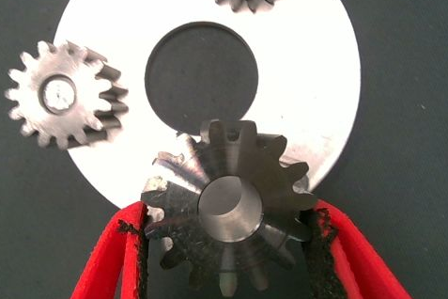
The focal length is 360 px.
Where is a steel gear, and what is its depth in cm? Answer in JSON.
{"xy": [69, 93], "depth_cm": 14.2}
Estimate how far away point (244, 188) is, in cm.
8.4
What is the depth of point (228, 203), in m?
0.08
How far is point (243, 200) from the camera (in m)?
0.08
